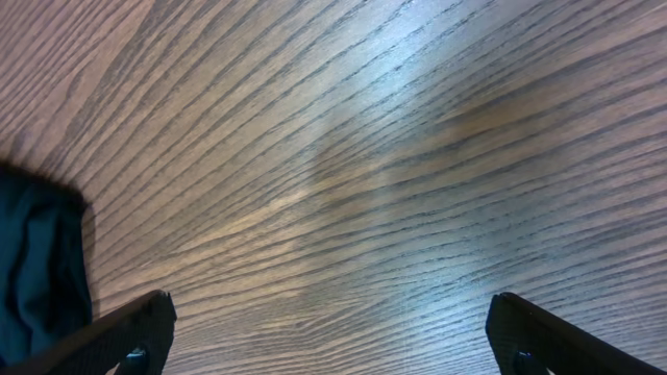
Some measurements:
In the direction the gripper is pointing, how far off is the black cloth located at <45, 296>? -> The black cloth located at <45, 296> is 12.4 centimetres ahead.
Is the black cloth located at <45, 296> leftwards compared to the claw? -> Yes.
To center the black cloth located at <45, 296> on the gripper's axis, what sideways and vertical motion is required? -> The alignment correction needed for the black cloth located at <45, 296> in the end effector's frame is 21.9 centimetres to the left and 11.2 centimetres down.
